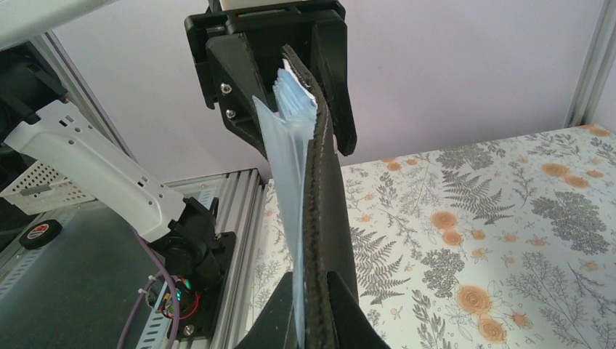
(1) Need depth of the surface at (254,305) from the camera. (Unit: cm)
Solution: 47.5
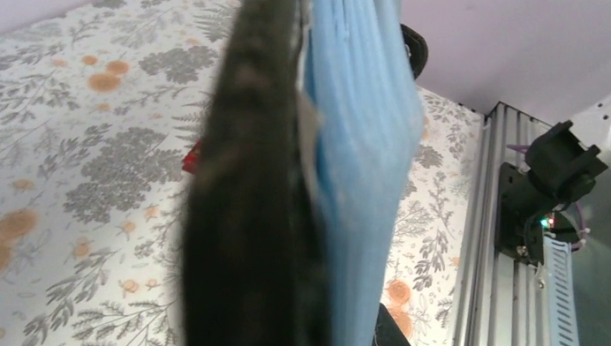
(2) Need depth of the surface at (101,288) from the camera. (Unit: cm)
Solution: 36.5
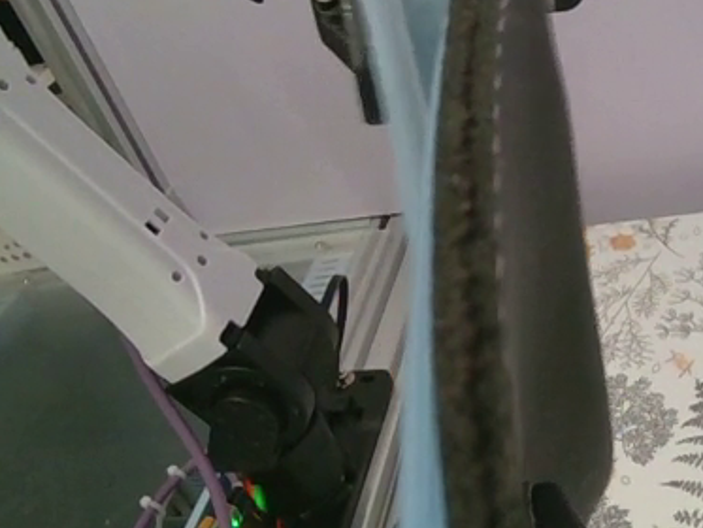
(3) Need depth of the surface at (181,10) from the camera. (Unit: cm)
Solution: 70.1
